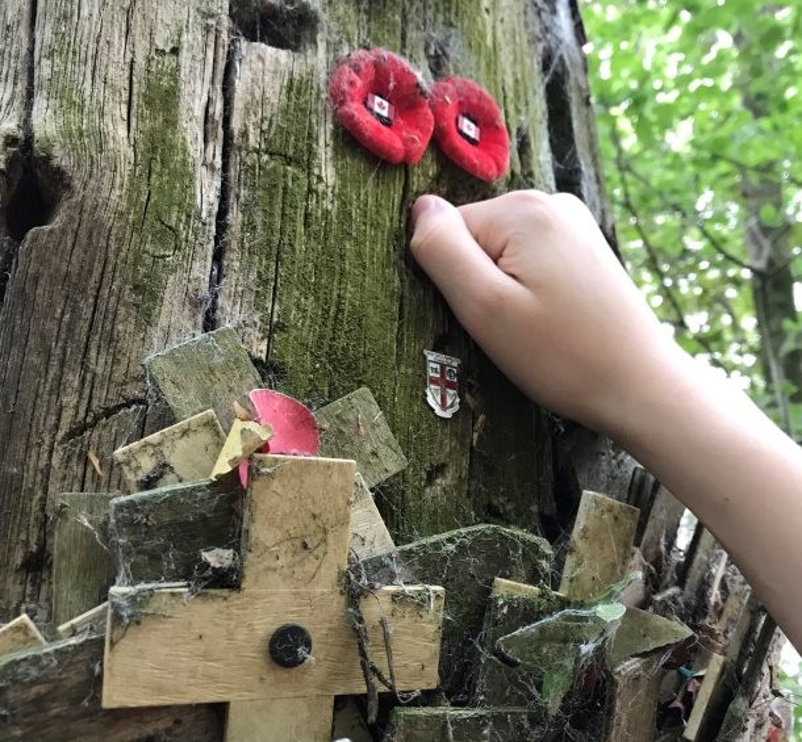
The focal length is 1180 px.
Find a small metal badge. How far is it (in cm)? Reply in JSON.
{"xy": [442, 384], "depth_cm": 42.8}
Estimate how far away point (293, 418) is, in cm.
35.0
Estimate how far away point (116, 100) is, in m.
0.409
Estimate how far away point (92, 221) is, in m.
0.390
